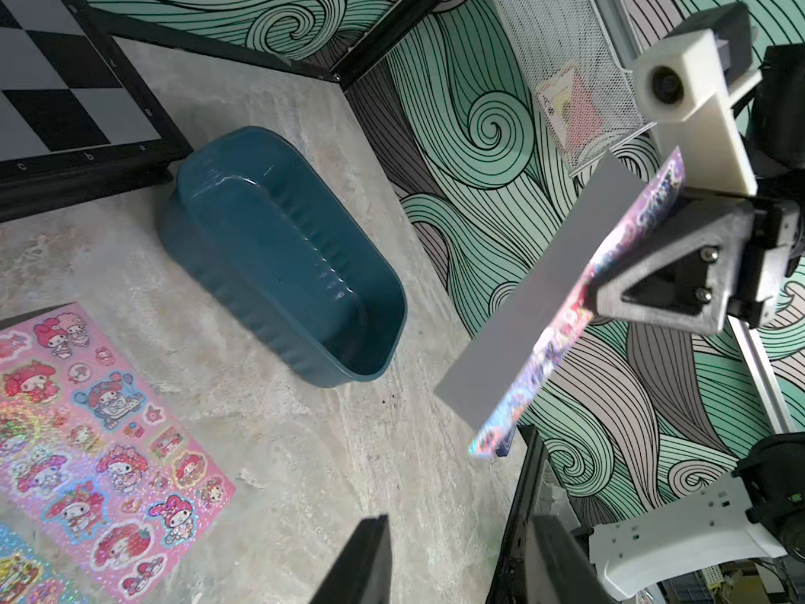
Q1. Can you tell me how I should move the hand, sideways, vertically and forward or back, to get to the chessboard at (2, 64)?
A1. 29.4 centimeters left, then 10.2 centimeters up, then 23.2 centimeters forward

